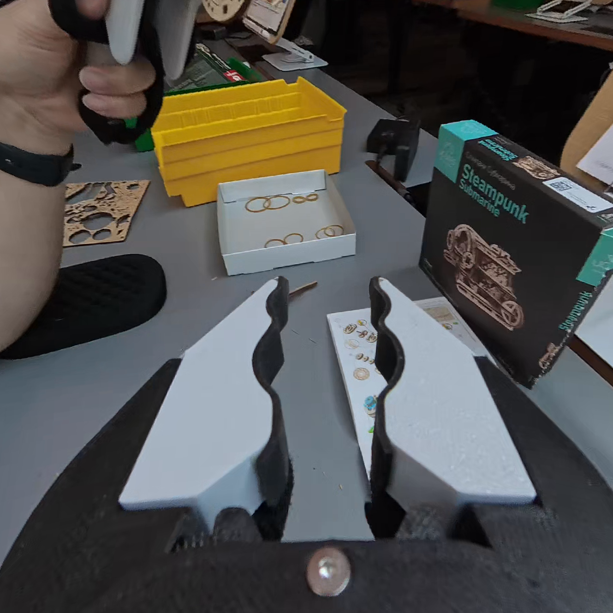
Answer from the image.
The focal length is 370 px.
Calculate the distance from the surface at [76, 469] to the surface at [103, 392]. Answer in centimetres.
Approximately 34.4 cm

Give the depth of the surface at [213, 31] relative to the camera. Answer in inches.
Approximately 59.1 in

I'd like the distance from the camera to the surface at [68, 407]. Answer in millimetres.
Approximately 365 mm

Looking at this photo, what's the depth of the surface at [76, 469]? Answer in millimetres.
Approximately 71 mm

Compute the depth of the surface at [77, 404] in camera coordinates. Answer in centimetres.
Approximately 36.7 cm

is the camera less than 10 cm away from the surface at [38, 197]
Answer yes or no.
No

